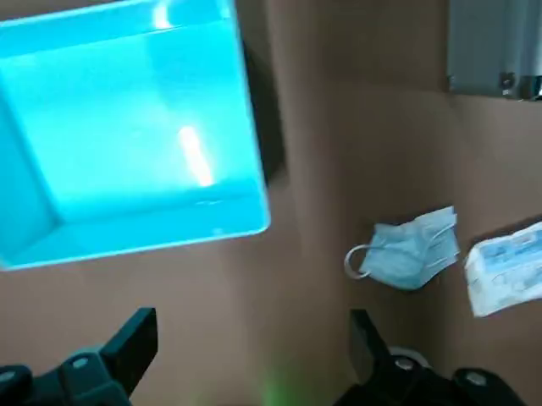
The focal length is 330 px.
How far is the surface at x=13, y=111 from the surface at x=511, y=191?
=> 666 millimeters
How far is the surface at x=115, y=30 from the surface at x=178, y=332?
=> 434 millimeters
How far is the surface at x=506, y=388 from the surface at x=442, y=346?
=> 559 millimeters
What's the distance from my viewpoint to the surface at x=115, y=30?
=> 355 millimeters
what is the distance from camera to the surface at x=442, y=346 minus the distance to the surface at x=311, y=134
=> 139 millimeters
Along the viewing direction, how far away is the surface at x=13, y=111?
=> 403 millimeters
Depth check: which is nearer the camera, the surface at x=511, y=191 or the surface at x=506, y=388?
=> The surface at x=506, y=388
how far away is the surface at x=178, y=332 from the camera in this shot
=> 529 millimeters
